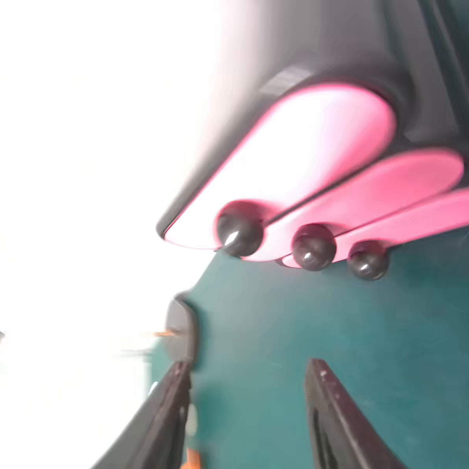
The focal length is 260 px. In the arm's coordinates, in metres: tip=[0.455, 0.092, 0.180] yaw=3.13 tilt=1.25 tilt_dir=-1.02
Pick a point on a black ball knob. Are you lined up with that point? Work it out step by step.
Black ball knob: at (312, 246)
Spot straight below the gripper: (457, 376)
Error right in the image ≈ -0.013 m
Error up in the image ≈ 0.067 m
Image right, in the arm's axes = (cos(yaw), sin(yaw)) = (cos(3.13), sin(3.13)) = (-1.000, 0.012)
Image up, in the arm's axes = (-sin(yaw), cos(yaw)) = (-0.012, -1.000)
Move = error right × image right + error up × image up = -0.013 × (-1.000, 0.012) + 0.067 × (-0.012, -1.000) = (0.012, -0.067) m
Target = tip + move = (0.455, 0.092) + (0.012, -0.067) = (0.467, 0.025) m
Length of the move = √(0.012² + (-0.067)²) = 0.068 m
Lined up (within 0.02 m)? 0.068 ≥ 0.02, so no
